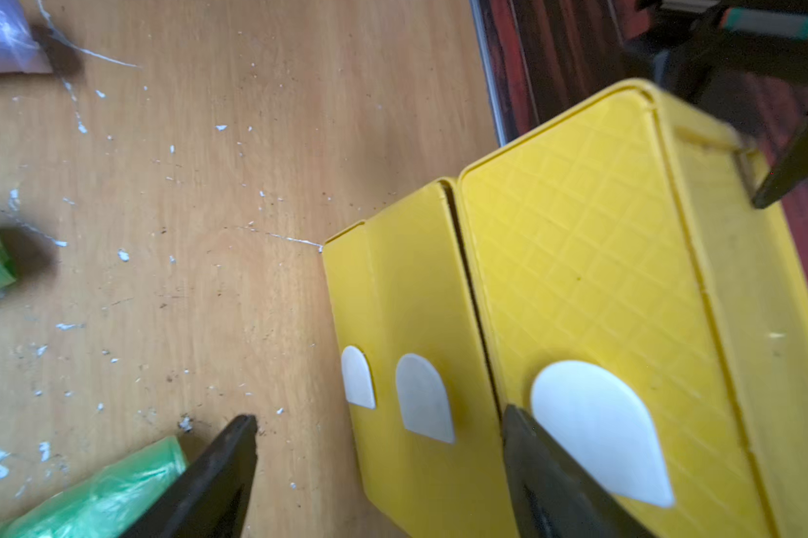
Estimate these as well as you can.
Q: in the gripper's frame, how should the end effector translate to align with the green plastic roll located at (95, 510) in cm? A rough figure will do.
13 left; 8 down
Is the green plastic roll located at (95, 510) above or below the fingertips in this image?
below
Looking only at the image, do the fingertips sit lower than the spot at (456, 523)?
no
